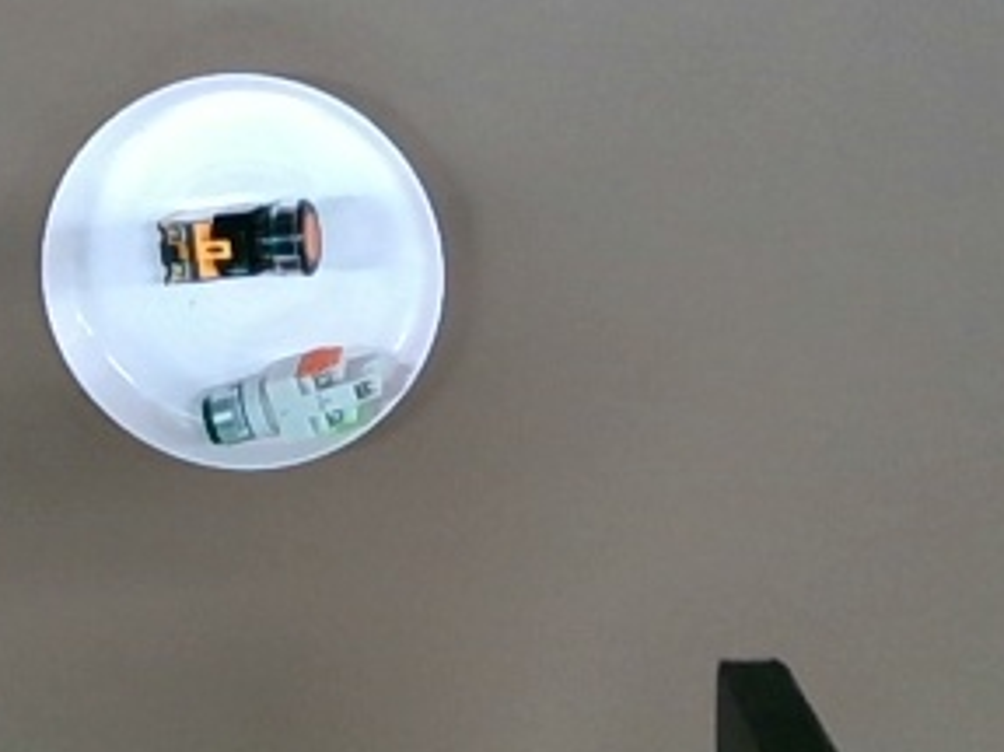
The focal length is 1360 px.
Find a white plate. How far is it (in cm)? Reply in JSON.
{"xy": [208, 141], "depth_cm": 62.3}
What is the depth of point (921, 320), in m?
0.62
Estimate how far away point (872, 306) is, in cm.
62.3
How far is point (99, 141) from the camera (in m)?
0.61
